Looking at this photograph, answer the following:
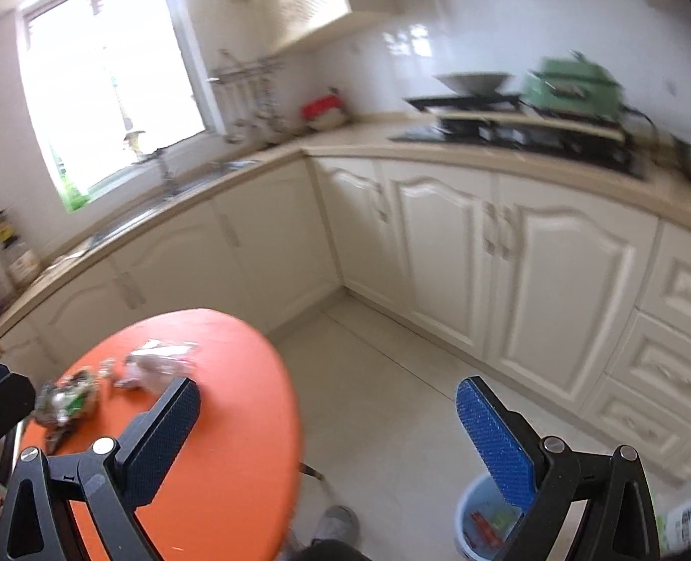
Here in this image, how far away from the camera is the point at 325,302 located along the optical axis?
4.876ft

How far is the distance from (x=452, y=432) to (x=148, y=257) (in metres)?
1.18

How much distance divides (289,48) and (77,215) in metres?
1.39

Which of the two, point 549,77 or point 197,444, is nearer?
point 197,444

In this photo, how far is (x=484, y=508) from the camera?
58.1 cm

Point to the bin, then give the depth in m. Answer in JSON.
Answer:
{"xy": [478, 522], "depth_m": 0.552}

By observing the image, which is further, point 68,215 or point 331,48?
point 331,48

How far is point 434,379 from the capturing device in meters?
1.06

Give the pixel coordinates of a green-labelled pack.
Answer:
(689, 512)

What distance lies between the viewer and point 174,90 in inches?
48.14

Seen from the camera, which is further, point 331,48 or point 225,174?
point 331,48

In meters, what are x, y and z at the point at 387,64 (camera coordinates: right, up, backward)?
(0.214, 1.007, -1.181)

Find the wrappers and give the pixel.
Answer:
(67, 402)

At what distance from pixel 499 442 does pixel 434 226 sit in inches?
33.04

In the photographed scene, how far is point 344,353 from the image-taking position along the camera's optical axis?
126.1 centimetres

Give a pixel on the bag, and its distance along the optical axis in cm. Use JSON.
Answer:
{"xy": [157, 362], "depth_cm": 31.6}

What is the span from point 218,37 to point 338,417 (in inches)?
74.78

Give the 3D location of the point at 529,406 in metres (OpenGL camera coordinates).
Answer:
(0.637, -0.421, -0.858)

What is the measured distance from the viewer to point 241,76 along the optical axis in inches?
51.92

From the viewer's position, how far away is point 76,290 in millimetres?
771

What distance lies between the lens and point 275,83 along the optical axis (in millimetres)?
1434
